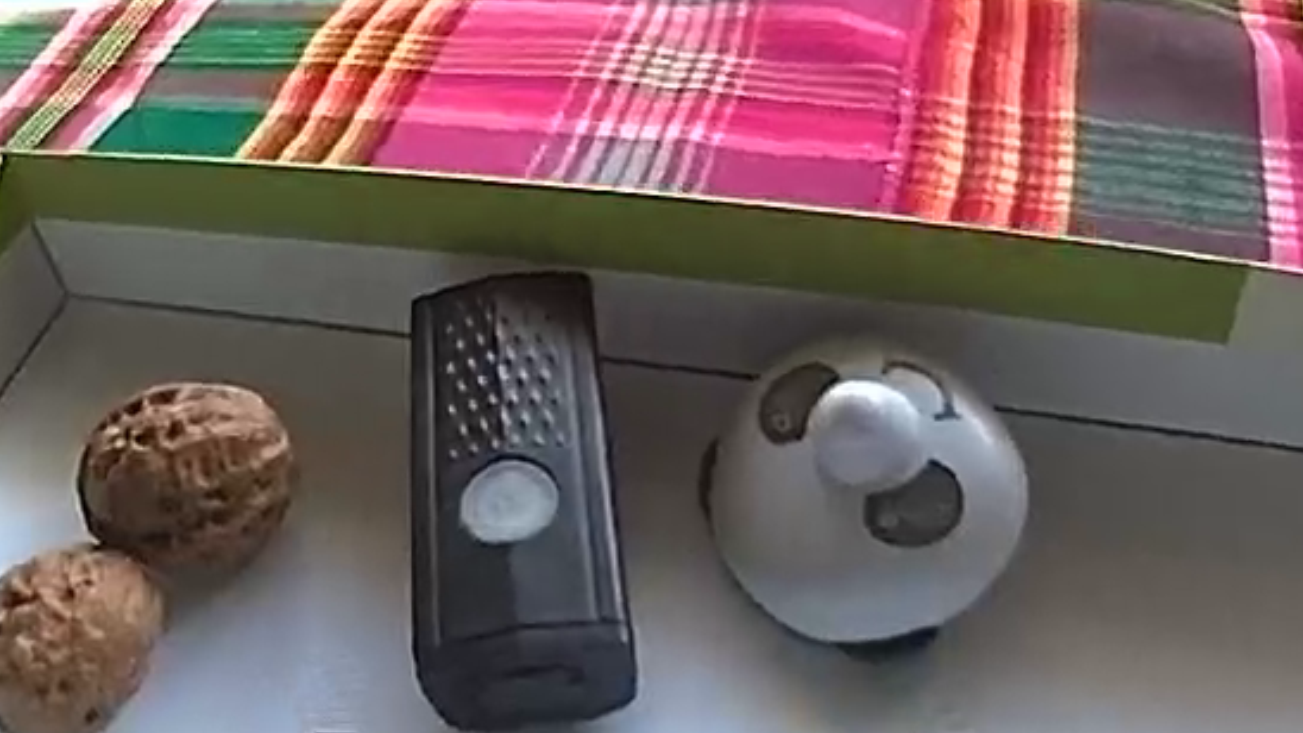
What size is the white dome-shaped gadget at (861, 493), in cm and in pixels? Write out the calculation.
Actual span ≈ 4.2 cm
Edges: (754, 386), (971, 603)
Span in the image = √((971 - 754)² + (603 - 386)²) = 307 px
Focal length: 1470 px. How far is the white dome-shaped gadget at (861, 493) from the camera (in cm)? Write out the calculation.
Distance from the camera = focal length · actual span / span in the image = 1470 · 4.2 / 307 = 20.1 cm
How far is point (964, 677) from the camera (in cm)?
18.8
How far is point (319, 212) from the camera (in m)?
0.225
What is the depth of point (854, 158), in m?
0.262
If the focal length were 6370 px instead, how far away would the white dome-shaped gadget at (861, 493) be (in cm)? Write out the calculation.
Distance from the camera = focal length · actual span / span in the image = 6370 · 4.2 / 307 = 87.1 cm
